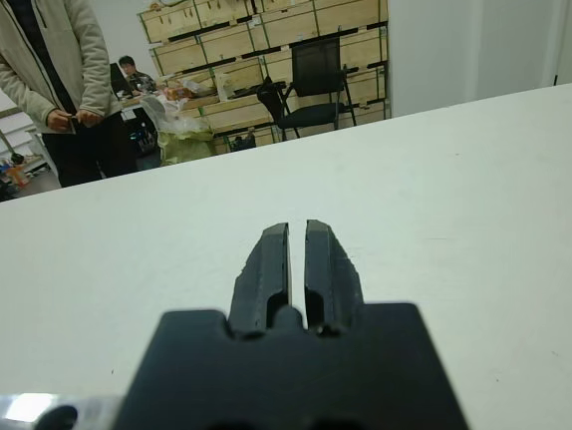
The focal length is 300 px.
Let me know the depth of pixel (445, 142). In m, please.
About 0.419 metres from the camera.
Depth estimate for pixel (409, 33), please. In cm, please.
The depth is 244.6 centimetres.
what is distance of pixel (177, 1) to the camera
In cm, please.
I'd say 287.6 centimetres.
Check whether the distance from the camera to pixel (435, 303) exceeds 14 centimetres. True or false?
True.
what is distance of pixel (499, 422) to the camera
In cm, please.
12.0 centimetres.
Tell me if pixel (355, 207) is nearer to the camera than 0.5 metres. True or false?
True.
